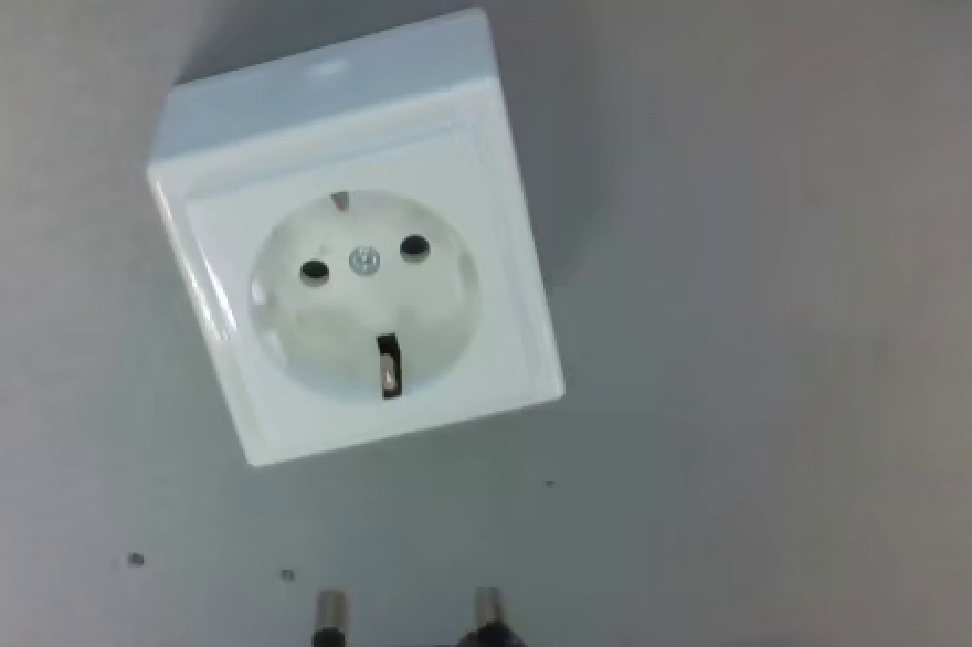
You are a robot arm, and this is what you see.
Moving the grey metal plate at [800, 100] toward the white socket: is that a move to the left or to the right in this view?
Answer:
Left.
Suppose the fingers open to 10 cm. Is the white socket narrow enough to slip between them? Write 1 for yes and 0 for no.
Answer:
1
